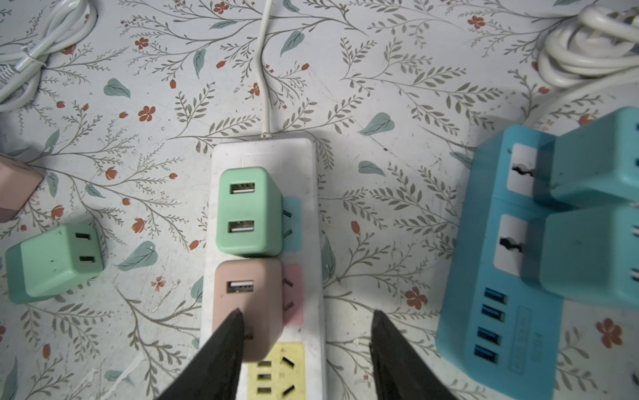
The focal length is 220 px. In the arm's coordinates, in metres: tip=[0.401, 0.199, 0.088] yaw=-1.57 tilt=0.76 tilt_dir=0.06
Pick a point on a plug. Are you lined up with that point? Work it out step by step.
Plug: pixel (247, 289)
Going straight down, the gripper lands at: (309, 304)
Error right in the picture ≈ -0.026 m
Error up in the picture ≈ 0.012 m
Picture right, in the arm's axes = (cos(yaw), sin(yaw)) = (cos(-1.57), sin(-1.57)) = (0.001, -1.000)
Picture up, in the arm's axes = (-sin(yaw), cos(yaw)) = (1.000, 0.001)
Move = error right × picture right + error up × picture up = -0.026 × (0.001, -1.000) + 0.012 × (1.000, 0.001) = (0.012, 0.026) m
Target = tip + move = (0.401, 0.199) + (0.012, 0.026) = (0.413, 0.225) m
Distance to move = √(0.012² + 0.026²) = 0.029 m
Lined up (within 0.02 m)? 0.029 ≥ 0.02, so no
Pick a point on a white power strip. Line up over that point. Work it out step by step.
White power strip: pixel (287, 156)
Going straight down, the gripper lands at: (309, 304)
Error right in the picture ≈ -0.015 m
Error up in the picture ≈ 0.093 m
Picture right, in the arm's axes = (cos(yaw), sin(yaw)) = (cos(-1.57), sin(-1.57)) = (0.001, -1.000)
Picture up, in the arm's axes = (-sin(yaw), cos(yaw)) = (1.000, 0.001)
Move = error right × picture right + error up × picture up = -0.015 × (0.001, -1.000) + 0.093 × (1.000, 0.001) = (0.093, 0.015) m
Target = tip + move = (0.401, 0.199) + (0.093, 0.015) = (0.494, 0.214) m
Distance to move = √(0.093² + 0.015²) = 0.094 m
Already lined up (within 0.02 m)? 0.094 ≥ 0.02, so no
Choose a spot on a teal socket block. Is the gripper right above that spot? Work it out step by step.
Teal socket block: pixel (249, 200)
Going straight down, the gripper lands at: (309, 304)
Error right in the picture ≈ -0.027 m
Error up in the picture ≈ 0.050 m
Picture right, in the arm's axes = (cos(yaw), sin(yaw)) = (cos(-1.57), sin(-1.57)) = (0.001, -1.000)
Picture up, in the arm's axes = (-sin(yaw), cos(yaw)) = (1.000, 0.001)
Move = error right × picture right + error up × picture up = -0.027 × (0.001, -1.000) + 0.050 × (1.000, 0.001) = (0.050, 0.027) m
Target = tip + move = (0.401, 0.199) + (0.050, 0.027) = (0.451, 0.226) m
Distance to move = √(0.050² + 0.027²) = 0.057 m
Lined up (within 0.02 m)? 0.057 ≥ 0.02, so no
